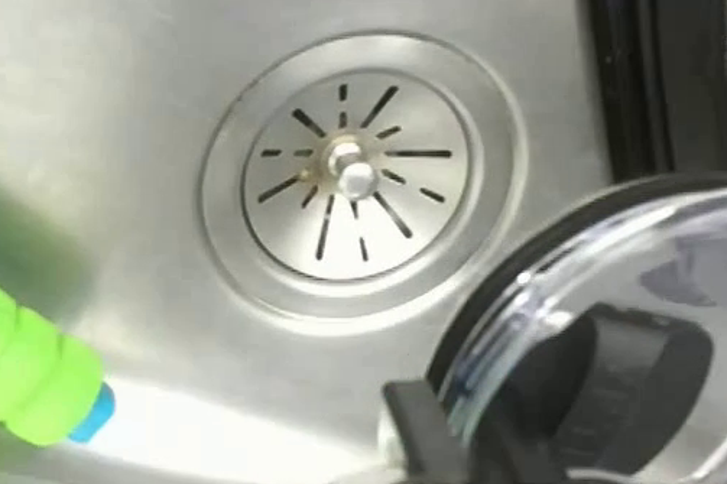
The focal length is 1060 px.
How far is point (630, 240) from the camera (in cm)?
16.1
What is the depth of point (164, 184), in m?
0.35
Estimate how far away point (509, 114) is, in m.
0.36
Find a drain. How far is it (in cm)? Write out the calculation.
Position in the image: (363, 145)
Edges: (204, 175), (510, 175)
Size in pixels = 510 - 204 = 306 px
Actual size ≈ 10.8 cm
Distance = focal length × actual size / size in pixels = 1060 × 10.8 / 306 = 37.4 cm
